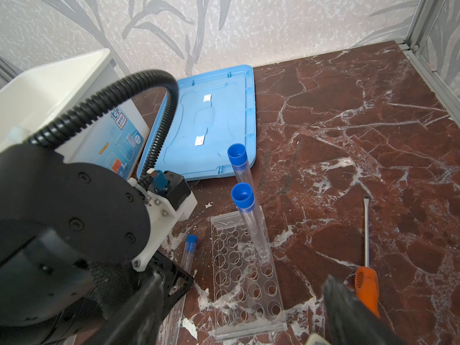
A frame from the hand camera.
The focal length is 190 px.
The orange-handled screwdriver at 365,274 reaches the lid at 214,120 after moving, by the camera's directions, 20 cm left, 22 cm up and 23 cm forward.
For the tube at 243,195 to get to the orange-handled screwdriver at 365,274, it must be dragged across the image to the right.
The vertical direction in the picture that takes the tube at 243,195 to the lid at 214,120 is up.
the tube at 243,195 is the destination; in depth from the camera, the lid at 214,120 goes closer
